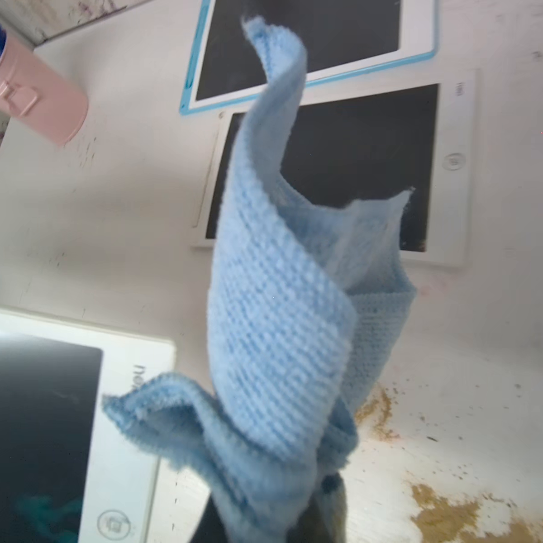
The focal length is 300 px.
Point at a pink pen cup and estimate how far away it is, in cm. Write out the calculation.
Position in the image: (25, 89)
Edges: (18, 119), (52, 70)
Apparent span = √((52 - 18)² + (119 - 70)²) = 60 px
True span ≈ 8.1 cm
Depth = focal length · true span / apparent span = 300 · 8.1 / 60 = 40.5 cm
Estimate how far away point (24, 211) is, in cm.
50.3
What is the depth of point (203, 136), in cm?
36.3
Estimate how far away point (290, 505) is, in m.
0.063
